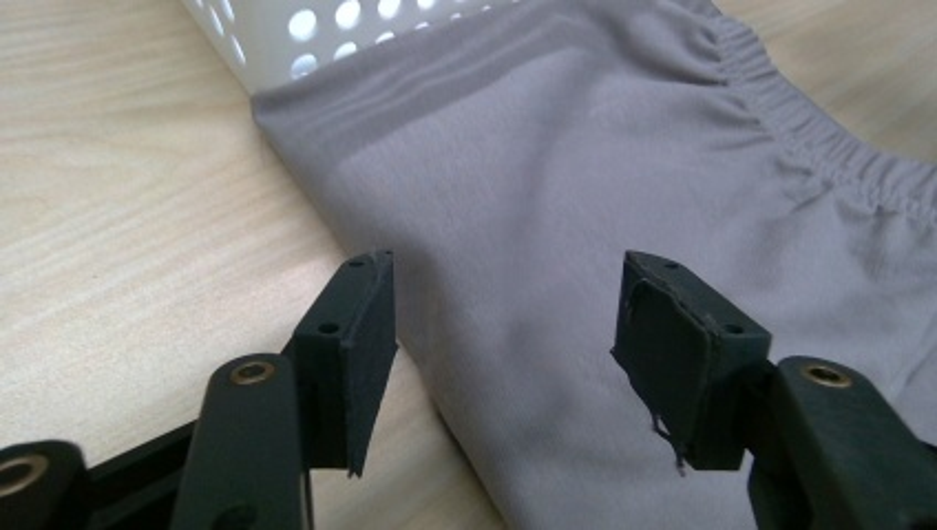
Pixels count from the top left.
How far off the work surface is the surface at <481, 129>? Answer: 0.016 m.
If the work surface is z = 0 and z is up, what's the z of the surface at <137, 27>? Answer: 0.000 m.
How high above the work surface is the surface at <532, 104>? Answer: 0.017 m.
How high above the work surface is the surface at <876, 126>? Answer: 0.000 m.
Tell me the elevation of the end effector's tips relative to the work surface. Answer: 0.038 m.
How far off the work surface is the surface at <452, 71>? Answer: 0.019 m.
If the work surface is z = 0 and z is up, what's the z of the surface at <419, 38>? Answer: 0.026 m.
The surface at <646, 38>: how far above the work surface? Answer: 0.020 m.
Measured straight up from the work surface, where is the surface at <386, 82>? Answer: 0.018 m.
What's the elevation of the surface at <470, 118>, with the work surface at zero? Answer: 0.017 m.
